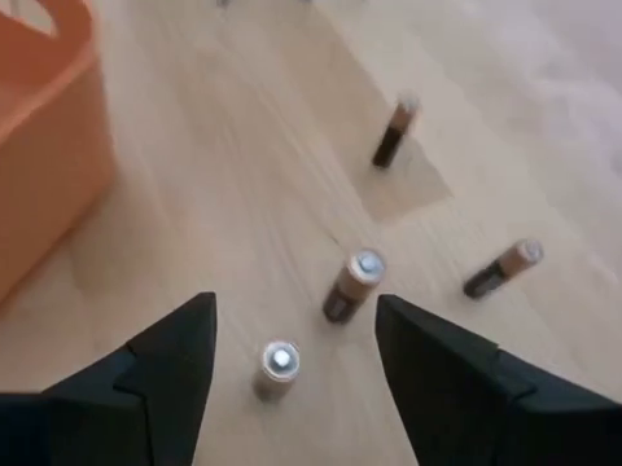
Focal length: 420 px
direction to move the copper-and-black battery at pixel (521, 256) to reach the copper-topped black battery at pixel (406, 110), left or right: left
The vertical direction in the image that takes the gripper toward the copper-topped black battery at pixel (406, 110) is up.
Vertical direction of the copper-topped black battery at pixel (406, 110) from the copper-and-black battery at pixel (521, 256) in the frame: up
